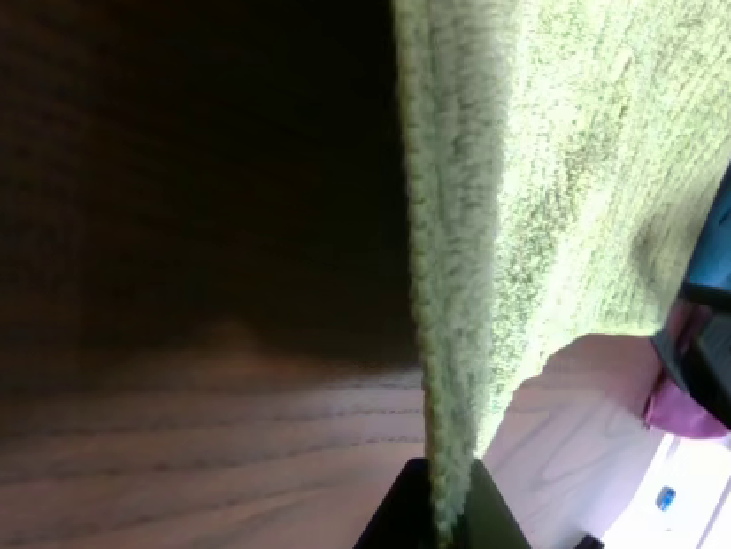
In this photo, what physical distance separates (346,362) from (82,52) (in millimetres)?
82

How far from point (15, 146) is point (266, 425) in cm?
7.1

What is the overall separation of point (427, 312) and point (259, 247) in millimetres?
34

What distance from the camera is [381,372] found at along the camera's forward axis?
145 millimetres

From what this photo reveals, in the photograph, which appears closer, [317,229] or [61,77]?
[61,77]

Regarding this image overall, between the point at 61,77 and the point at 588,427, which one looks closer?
the point at 61,77

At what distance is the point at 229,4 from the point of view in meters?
0.079

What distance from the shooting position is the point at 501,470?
0.257 m

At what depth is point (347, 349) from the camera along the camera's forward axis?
0.131 m

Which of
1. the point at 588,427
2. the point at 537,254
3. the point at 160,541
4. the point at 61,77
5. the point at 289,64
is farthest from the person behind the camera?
the point at 588,427

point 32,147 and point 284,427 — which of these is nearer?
point 32,147

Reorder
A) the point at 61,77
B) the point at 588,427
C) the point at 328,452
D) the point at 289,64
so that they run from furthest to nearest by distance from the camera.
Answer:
the point at 588,427 → the point at 328,452 → the point at 289,64 → the point at 61,77

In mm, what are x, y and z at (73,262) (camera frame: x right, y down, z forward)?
(-37, -1, 78)

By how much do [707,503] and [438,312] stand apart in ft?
12.207

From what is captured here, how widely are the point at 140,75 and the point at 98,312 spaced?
0.032 metres

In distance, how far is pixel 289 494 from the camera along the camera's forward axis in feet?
0.448

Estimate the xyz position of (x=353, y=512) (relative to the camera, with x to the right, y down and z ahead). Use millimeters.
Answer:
(-3, 68, 165)

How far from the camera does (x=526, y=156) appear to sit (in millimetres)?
147

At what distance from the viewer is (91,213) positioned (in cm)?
7.7

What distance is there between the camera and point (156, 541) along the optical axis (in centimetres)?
11.0

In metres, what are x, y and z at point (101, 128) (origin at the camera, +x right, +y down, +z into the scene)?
(-0.031, -0.018, 0.074)

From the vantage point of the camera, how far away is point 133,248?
0.273 feet
